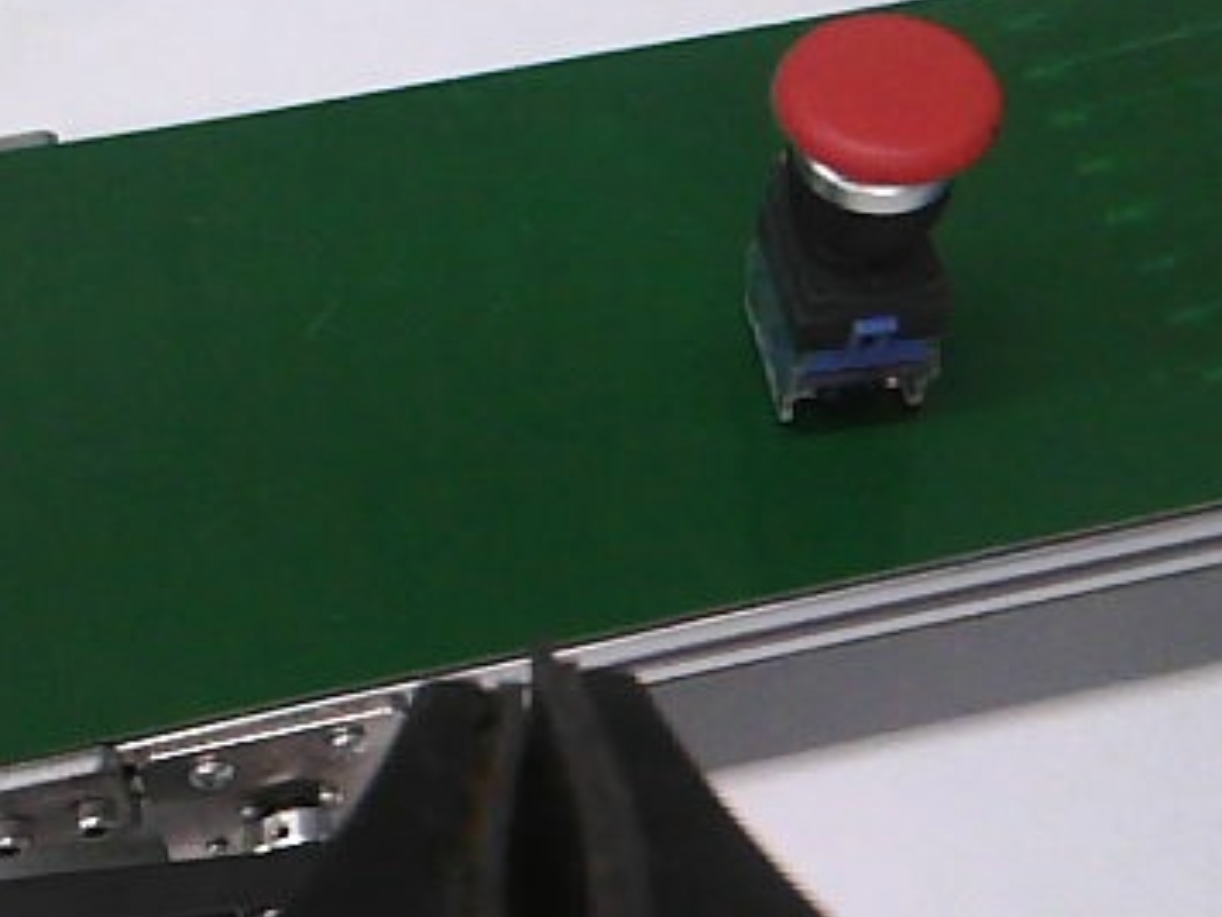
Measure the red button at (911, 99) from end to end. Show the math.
Physical size ≈ 3.6 cm
Edges: (774, 99), (1000, 99)
Size in the image = 1000 - 774 = 226 px
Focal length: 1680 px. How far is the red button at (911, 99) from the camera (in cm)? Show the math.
Depth = focal length * physical size / size in the image = 1680 * 3.6 / 226 = 26.8 cm
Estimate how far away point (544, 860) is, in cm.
10.8
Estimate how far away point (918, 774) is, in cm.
36.8
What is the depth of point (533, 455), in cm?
33.3
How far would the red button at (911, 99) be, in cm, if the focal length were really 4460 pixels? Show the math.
Depth = focal length * physical size / size in the image = 4460 * 3.6 / 226 = 71.0 cm
